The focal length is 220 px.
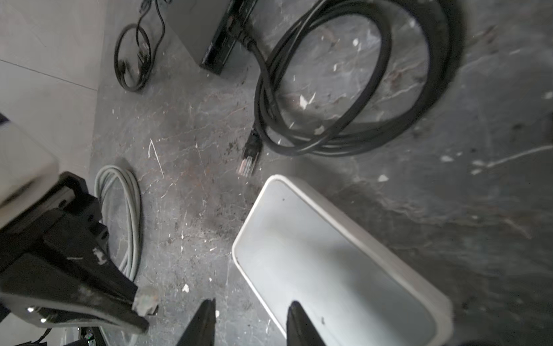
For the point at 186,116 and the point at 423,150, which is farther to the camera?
the point at 186,116

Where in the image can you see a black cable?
[325, 147]

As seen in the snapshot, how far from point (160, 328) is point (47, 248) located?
184 millimetres

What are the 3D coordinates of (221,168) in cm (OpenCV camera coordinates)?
(-5.2, -0.4, 20.4)

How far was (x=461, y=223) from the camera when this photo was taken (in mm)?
106

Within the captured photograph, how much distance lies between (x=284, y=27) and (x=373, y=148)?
0.115 metres

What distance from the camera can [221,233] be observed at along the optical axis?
0.645 feet

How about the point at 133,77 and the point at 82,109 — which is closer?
the point at 133,77

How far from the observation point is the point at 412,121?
0.369ft

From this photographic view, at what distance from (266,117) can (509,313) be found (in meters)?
0.141

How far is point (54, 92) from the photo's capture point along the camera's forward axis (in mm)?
499

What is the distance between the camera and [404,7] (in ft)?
0.399

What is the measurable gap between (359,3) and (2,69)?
0.722 metres

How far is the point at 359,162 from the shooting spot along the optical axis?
13.3 cm

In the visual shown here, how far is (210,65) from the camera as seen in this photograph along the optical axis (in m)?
0.204

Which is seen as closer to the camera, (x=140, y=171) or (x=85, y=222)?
(x=85, y=222)

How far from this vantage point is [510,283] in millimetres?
97

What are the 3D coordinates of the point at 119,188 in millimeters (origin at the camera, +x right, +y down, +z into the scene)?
(-276, 25, 362)
